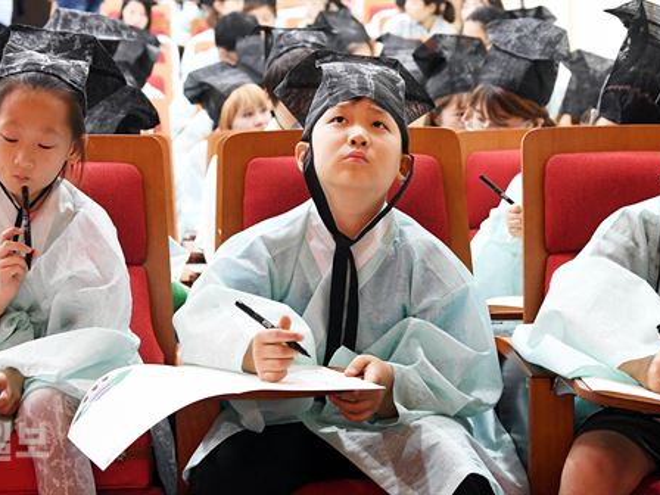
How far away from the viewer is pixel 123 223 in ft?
8.42

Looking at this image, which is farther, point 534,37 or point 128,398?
point 534,37

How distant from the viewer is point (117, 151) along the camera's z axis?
262 centimetres

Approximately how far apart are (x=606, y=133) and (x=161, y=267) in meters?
0.99

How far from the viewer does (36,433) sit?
2066 mm

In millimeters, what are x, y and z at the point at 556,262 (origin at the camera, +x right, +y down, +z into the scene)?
(461, 32, 2577)

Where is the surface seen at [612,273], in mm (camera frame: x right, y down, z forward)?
(498, 46, 2233)

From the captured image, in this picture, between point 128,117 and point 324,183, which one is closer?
point 324,183

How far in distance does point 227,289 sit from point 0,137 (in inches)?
19.5

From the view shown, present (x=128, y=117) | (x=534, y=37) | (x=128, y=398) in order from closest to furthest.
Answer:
(x=128, y=398), (x=128, y=117), (x=534, y=37)

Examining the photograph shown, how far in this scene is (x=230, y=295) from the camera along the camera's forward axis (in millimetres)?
2204

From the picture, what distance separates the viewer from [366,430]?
84.6 inches

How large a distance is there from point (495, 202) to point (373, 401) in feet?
5.58

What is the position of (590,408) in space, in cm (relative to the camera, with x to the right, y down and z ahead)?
(48, 30, 233)

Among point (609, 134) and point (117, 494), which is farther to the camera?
point (609, 134)

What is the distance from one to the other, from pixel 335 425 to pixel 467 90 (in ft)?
10.9

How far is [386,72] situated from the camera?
7.78ft

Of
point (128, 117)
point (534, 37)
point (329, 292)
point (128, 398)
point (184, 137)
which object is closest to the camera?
point (128, 398)

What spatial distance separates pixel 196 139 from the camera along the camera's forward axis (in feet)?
20.1

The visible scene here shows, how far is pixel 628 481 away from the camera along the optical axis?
6.85 feet

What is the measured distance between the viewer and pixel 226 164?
2.56 metres

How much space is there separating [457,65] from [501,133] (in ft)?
5.46

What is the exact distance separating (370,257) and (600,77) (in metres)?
3.67
